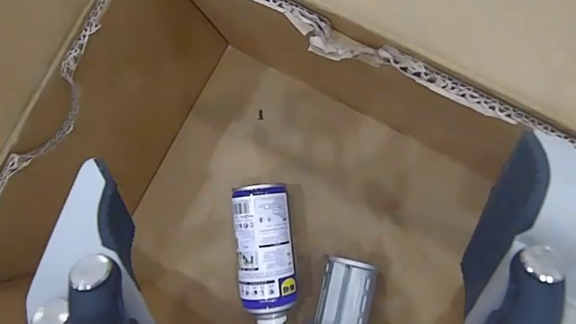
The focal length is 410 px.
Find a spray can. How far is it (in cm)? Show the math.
Location: (263, 255)
Edges: (236, 264), (295, 259)
Apparent span = √((295 - 236)² + (264 - 259)²) = 59 px
Physical span ≈ 4.4 cm
Distance from the camera = focal length · physical span / apparent span = 410 · 4.4 / 59 = 30.6 cm
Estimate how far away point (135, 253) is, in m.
0.348
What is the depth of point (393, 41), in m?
0.196
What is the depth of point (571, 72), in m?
0.180
